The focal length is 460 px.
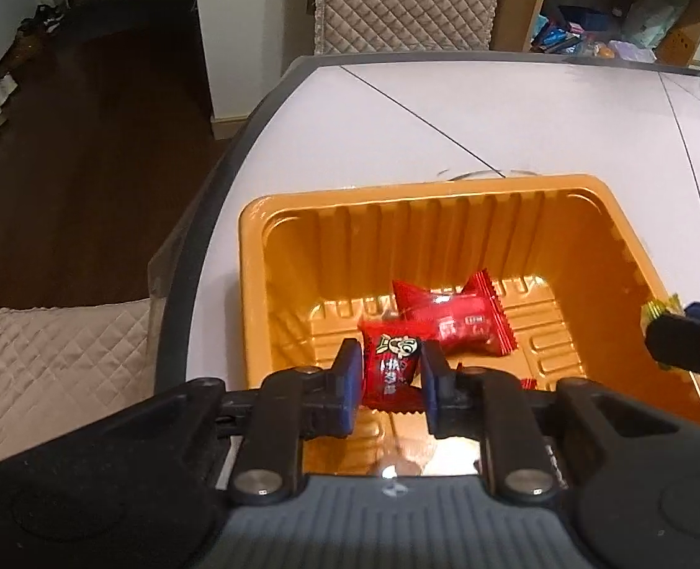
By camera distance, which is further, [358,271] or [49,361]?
[49,361]

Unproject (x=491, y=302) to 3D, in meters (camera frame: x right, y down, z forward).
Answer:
(0.079, 0.011, 0.254)

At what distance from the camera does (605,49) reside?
38.54 inches

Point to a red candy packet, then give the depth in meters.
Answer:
(391, 363), 0.149 meters

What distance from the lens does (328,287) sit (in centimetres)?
26.8

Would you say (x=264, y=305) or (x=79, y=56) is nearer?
(x=264, y=305)

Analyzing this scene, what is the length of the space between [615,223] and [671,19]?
4.064 ft

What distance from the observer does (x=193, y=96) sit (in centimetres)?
155.7

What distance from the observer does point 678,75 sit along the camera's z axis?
484 mm

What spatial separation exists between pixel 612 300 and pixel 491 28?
3.226 ft

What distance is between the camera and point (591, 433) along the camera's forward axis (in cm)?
7.1

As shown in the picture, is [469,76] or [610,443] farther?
[469,76]

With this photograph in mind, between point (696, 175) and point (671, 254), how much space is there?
5.42 inches

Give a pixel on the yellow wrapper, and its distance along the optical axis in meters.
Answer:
(658, 308), 0.153 meters

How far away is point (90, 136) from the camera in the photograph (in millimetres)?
1440

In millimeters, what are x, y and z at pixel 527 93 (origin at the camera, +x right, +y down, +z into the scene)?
(177, -191, 413)

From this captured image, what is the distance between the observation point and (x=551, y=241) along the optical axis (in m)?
0.271

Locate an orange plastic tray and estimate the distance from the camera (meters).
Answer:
[623,241], 0.229 meters

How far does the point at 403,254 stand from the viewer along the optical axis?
0.260m

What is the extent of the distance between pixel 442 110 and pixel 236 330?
265 millimetres
